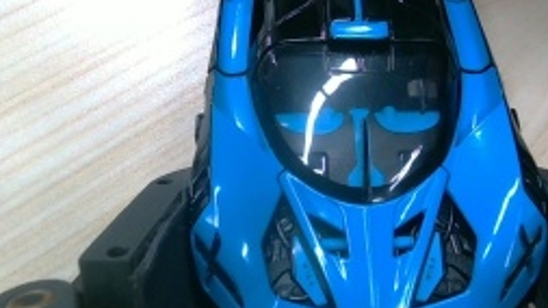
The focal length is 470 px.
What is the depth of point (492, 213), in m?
0.08
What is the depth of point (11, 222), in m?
0.11
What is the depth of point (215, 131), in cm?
8.3
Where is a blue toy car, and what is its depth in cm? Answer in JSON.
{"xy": [369, 198], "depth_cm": 7.7}
